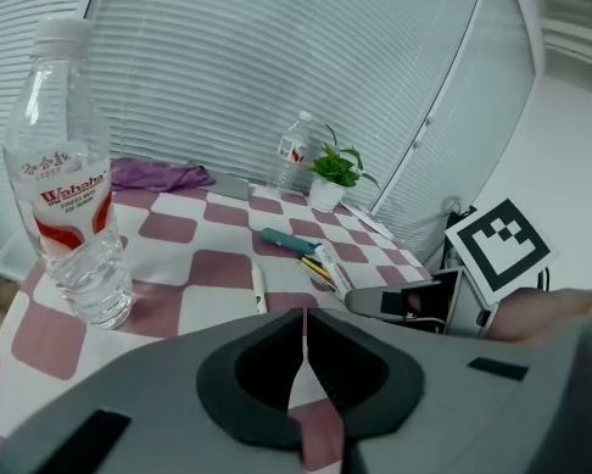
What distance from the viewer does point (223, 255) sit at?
0.873 ft

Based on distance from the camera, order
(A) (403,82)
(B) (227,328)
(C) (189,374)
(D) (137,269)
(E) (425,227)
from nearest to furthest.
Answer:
(C) (189,374) < (B) (227,328) < (D) (137,269) < (A) (403,82) < (E) (425,227)

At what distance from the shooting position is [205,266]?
9.36 inches

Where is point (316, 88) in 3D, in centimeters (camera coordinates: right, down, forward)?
(5.4, -41.3, 41.3)

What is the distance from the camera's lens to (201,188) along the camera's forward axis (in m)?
0.379

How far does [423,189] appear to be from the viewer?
0.837 metres

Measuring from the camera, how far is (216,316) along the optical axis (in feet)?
0.632

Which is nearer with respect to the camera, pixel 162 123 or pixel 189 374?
pixel 189 374

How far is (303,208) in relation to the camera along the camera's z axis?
0.498 meters

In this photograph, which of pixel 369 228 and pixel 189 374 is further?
pixel 369 228

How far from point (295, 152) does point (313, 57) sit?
280mm

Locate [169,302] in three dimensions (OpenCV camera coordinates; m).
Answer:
(-0.140, 0.076, 0.180)

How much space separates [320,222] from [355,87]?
16.95 inches

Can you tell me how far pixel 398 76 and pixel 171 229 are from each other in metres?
0.776

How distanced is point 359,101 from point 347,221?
38.7 centimetres

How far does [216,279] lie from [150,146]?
434 millimetres

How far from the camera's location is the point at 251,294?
0.235 metres

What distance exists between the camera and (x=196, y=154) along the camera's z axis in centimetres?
43.9

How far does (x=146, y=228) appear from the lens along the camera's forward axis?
239 millimetres

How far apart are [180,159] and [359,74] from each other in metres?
0.580

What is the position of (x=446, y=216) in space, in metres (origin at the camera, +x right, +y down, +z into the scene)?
(1.128, -0.133, 1.130)

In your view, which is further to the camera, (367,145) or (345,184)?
(367,145)

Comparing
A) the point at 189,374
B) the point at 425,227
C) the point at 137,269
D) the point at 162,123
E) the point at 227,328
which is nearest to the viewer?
the point at 189,374
